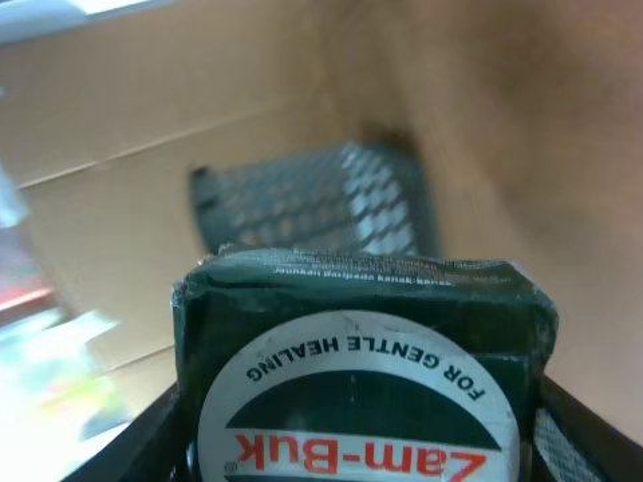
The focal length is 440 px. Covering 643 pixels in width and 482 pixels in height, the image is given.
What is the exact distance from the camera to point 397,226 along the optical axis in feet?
1.744

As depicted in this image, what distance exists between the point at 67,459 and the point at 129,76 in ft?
2.620

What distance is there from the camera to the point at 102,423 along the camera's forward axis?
93.4 centimetres

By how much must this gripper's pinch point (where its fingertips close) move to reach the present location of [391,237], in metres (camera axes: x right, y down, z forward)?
(0.083, -0.039, 0.438)

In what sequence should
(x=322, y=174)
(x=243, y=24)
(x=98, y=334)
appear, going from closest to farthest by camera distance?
(x=322, y=174)
(x=243, y=24)
(x=98, y=334)

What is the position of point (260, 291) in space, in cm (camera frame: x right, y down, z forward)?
(-1.0, 0.8, 7.1)

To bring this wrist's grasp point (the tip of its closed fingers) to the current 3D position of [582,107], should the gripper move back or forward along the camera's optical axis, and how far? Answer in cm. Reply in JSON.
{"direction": "forward", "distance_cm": 18.2}

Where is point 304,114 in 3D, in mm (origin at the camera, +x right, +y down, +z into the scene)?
(-33, -254, 872)

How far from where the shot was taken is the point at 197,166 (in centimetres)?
85.7

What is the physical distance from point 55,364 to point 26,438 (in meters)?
0.172

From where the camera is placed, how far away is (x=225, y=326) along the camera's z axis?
0.072 meters

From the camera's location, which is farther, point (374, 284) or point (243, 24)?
point (243, 24)

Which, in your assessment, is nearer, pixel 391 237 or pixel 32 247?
pixel 391 237

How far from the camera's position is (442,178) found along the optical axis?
501mm

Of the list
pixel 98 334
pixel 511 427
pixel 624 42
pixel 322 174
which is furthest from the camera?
pixel 98 334

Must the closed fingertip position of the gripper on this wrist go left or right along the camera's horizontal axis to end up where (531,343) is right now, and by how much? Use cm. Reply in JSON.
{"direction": "right", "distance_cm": 3.1}

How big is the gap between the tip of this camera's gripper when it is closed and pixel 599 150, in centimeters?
27.2

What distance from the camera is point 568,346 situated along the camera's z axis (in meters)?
0.385

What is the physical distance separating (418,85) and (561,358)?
1.034 ft

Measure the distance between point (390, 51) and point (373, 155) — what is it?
0.132 m

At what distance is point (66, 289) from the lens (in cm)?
86.1

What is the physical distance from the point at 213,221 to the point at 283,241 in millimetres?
80

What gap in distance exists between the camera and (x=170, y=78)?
816 mm

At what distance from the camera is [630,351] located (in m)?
0.315

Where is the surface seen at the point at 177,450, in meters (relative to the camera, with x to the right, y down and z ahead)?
(-0.023, 0.033, 0.069)

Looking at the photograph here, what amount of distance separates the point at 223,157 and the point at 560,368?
2.244ft

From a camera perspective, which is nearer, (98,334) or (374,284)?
(374,284)
